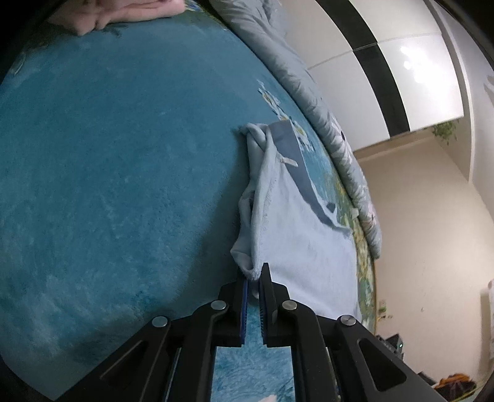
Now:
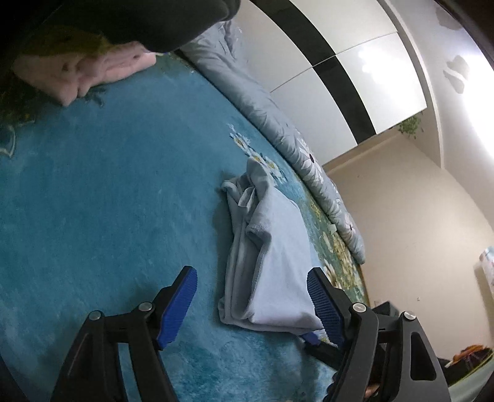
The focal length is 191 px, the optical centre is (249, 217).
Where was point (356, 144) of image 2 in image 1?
[388, 137]
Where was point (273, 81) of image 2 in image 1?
[311, 58]
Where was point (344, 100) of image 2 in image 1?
[382, 90]
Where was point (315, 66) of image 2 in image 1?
[356, 50]
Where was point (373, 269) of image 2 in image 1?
[385, 267]
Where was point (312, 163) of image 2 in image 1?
[342, 140]
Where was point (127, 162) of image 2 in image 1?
[133, 81]
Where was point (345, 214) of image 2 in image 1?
[368, 202]
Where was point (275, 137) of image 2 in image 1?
[307, 106]
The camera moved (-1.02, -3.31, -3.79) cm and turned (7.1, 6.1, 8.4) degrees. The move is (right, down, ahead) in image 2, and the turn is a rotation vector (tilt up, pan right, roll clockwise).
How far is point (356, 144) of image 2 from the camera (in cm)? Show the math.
Match in image 1: (388, 137)
Lens distortion: too large to triangulate
Depth by eye ~ 166.5 cm
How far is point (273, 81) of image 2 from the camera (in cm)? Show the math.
Match in image 1: (311, 58)
Lens distortion: too large to triangulate
Depth by eye ~ 131.4 cm
